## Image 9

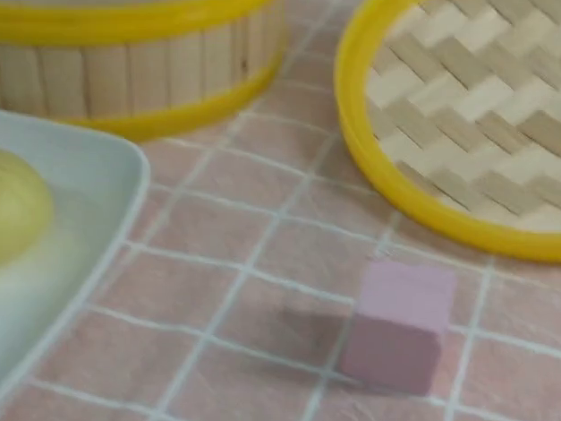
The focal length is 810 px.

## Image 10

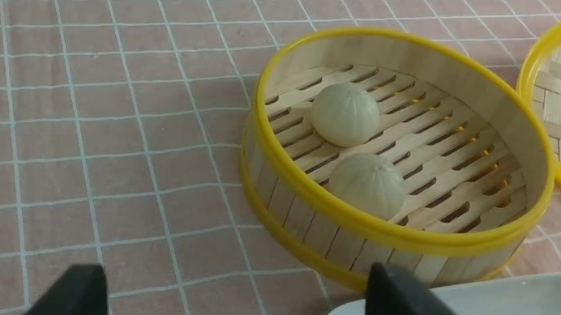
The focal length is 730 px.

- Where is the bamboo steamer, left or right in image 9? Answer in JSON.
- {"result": "left"}
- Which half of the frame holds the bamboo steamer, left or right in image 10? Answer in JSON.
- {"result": "right"}
